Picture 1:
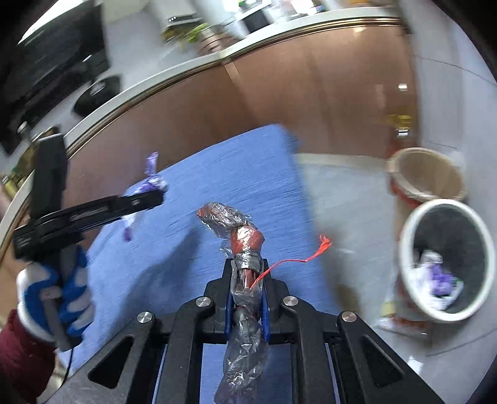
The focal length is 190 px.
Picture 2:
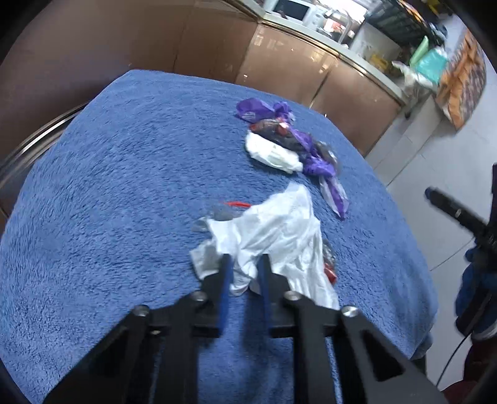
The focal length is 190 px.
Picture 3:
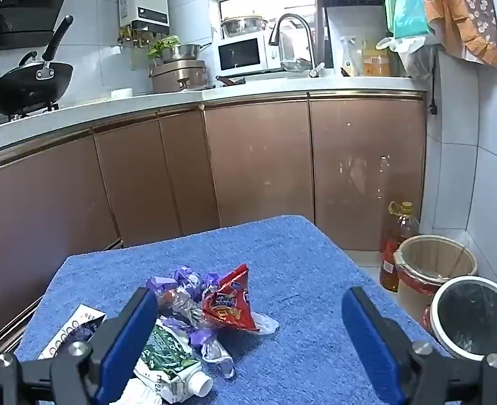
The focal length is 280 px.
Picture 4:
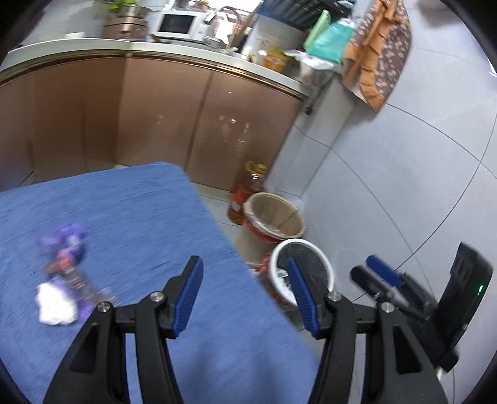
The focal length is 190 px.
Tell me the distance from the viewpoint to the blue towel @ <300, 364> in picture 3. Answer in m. 0.284 m.
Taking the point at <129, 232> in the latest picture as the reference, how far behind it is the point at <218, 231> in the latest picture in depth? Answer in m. 0.079 m.
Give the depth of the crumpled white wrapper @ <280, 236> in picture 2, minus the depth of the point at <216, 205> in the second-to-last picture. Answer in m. -1.191 m.
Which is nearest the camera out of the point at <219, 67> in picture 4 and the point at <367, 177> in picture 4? The point at <367, 177> in picture 4.
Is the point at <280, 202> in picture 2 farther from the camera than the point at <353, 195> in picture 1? Nope.
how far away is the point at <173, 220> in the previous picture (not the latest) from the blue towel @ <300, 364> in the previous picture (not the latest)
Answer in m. 0.805 m.
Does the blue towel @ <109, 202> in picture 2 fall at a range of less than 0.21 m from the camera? Yep.
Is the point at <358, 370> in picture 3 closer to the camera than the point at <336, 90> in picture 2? Yep.
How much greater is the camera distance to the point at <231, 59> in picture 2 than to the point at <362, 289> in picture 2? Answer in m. 0.561 m.
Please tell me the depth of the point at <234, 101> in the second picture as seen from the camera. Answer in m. 0.326 m.
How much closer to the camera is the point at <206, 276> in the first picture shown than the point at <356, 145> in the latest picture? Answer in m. 0.418 m.
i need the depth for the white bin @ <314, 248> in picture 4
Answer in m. 0.656 m.
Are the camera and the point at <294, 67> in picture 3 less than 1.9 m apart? Yep.
